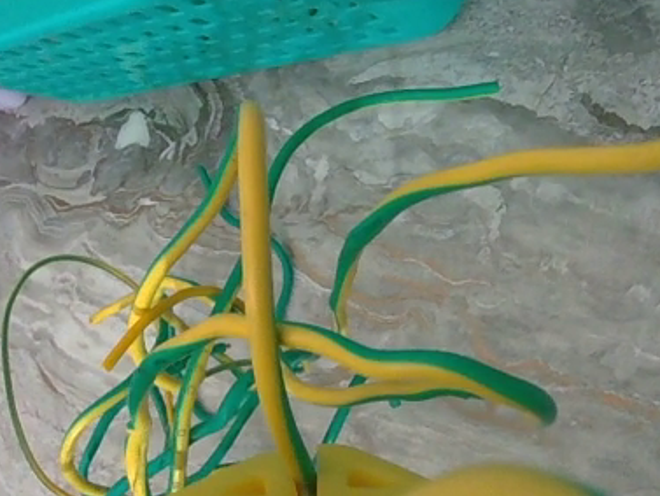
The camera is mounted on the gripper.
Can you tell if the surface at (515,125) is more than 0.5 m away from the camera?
No.
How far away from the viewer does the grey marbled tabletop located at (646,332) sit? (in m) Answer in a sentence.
The grey marbled tabletop located at (646,332) appears at a camera distance of 0.174 m.
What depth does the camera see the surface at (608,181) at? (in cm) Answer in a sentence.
From the lens, the surface at (608,181) is about 18.9 cm away.
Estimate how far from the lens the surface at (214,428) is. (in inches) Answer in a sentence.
From the lens, the surface at (214,428) is about 8.6 in away.
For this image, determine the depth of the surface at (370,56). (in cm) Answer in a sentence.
Relative to the camera, the surface at (370,56) sits at a depth of 24.0 cm.
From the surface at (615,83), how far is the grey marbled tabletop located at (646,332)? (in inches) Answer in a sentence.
Between the surface at (615,83) and the grey marbled tabletop located at (646,332), the distance is 2.8 in.
